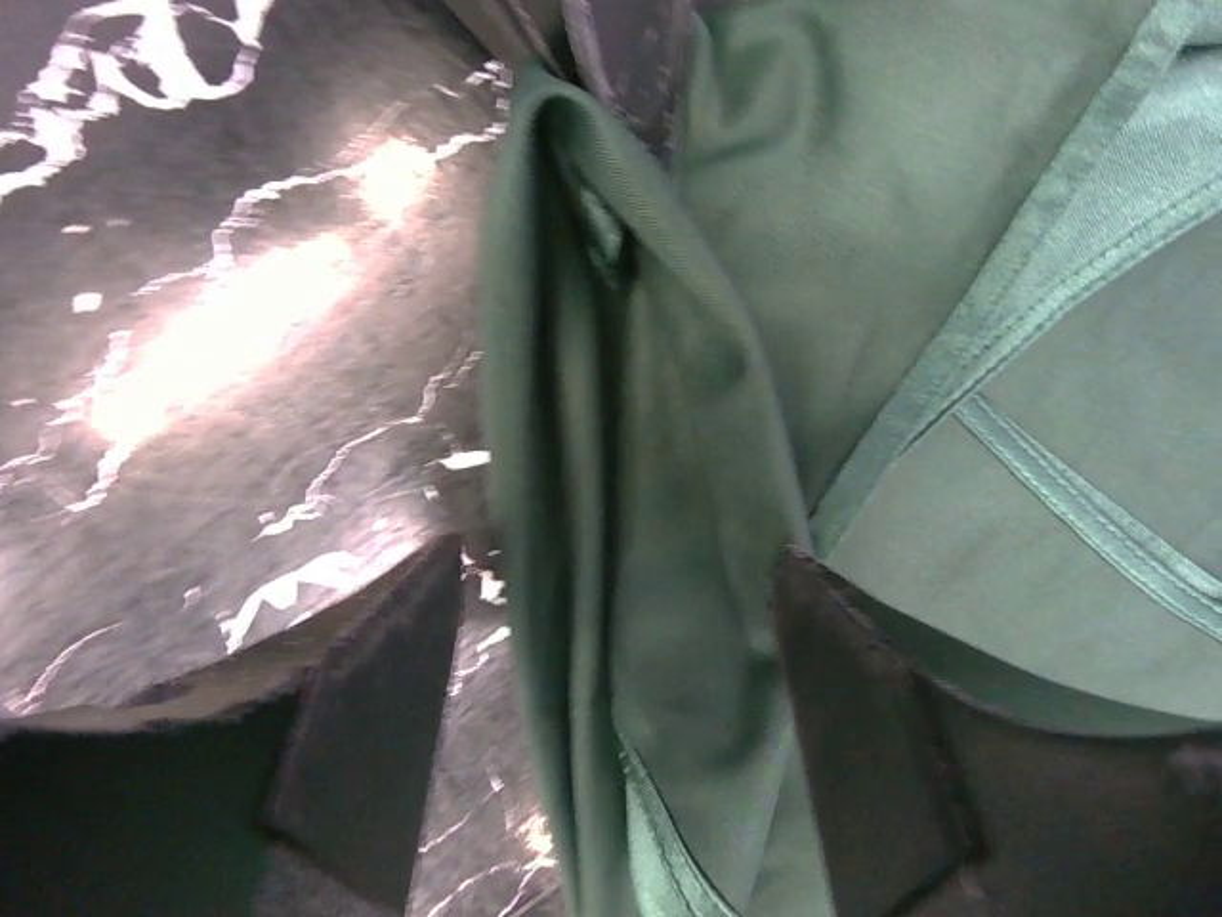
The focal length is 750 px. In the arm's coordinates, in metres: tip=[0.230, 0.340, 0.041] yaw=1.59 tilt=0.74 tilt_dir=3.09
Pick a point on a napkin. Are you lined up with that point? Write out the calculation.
Napkin: pixel (631, 497)
Spot straight below the gripper: (604, 534)
Offset right in the image: about 0.006 m
Offset up in the image: about 0.009 m
Image right, in the arm's axes = (cos(yaw), sin(yaw)) = (cos(1.59), sin(1.59)) = (-0.019, 1.000)
Image up, in the arm's axes = (-sin(yaw), cos(yaw)) = (-1.000, -0.019)
Move = offset right * image right + offset up * image up = 0.006 * (-0.019, 1.000) + 0.009 * (-1.000, -0.019) = (-0.009, 0.006) m
New position = tip + move = (0.230, 0.340) + (-0.009, 0.006) = (0.221, 0.346) m
Distance to move = sqrt((-0.009)^2 + 0.006^2) = 0.011 m
Lined up (within 0.02 m)? 0.011 < 0.02, so yes
